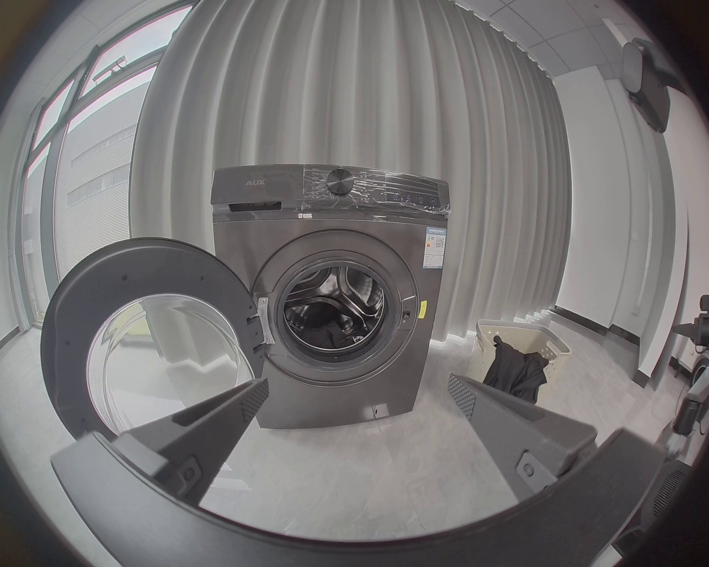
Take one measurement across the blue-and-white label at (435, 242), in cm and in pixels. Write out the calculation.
Actual span ≈ 11.0 cm
Edges: (432, 268), (437, 227)
Apparent span = √((437 − 432)² + (268 − 227)²) = 41 px
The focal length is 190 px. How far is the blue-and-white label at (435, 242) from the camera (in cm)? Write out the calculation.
Distance = focal length × actual span ÷ apparent span = 190 × 11.0 ÷ 41 = 51.0 cm
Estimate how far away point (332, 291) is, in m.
0.769
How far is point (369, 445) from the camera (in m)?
0.547
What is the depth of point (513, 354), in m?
0.489
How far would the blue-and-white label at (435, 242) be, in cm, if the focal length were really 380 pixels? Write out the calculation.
Distance = focal length × actual span ÷ apparent span = 380 × 11.0 ÷ 41 = 102.0 cm
